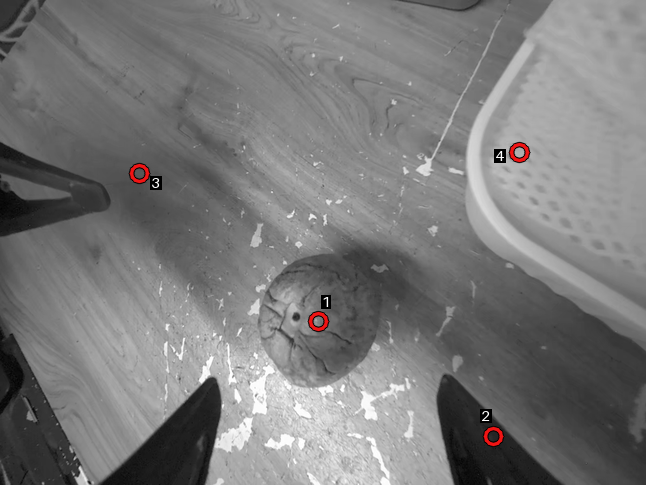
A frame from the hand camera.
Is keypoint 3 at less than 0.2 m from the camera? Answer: No.
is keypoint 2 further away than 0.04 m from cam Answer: Yes.
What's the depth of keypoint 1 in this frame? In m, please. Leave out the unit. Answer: 0.137
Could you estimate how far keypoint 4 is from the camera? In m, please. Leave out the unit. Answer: 0.129
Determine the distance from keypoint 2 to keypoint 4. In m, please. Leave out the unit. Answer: 0.119
